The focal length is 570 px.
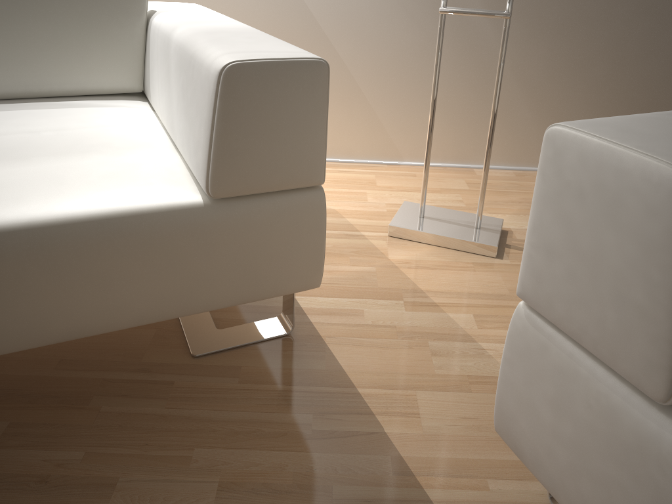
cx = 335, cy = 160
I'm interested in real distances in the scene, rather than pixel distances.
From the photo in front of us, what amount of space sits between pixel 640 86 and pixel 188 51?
1704mm

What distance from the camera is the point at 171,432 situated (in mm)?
901

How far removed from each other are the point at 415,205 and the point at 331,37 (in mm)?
666

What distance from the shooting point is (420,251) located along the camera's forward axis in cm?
150

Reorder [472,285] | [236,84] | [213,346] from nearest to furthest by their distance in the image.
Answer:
[236,84], [213,346], [472,285]

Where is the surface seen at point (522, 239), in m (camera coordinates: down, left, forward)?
(0.22, -0.51, 1.59)

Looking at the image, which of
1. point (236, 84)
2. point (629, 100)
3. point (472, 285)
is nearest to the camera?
point (236, 84)

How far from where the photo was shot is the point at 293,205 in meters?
0.89

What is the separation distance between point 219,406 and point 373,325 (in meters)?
0.36

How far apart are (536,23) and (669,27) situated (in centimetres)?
45

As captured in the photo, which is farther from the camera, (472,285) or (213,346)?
(472,285)

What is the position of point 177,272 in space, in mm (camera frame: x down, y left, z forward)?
(163, 230, 834)

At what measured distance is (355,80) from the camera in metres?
2.01

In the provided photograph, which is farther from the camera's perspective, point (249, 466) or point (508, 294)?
point (508, 294)

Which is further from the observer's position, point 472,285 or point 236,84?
point 472,285

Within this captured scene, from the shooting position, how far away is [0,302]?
0.74m

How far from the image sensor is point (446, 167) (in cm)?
211

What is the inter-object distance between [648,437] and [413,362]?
2.06 ft

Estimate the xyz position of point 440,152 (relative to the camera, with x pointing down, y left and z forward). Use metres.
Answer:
(-0.03, -0.38, 2.10)

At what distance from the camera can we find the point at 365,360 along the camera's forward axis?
1083 mm

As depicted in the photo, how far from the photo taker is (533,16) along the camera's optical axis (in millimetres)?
1937

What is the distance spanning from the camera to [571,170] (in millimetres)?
528

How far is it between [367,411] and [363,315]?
0.88 ft
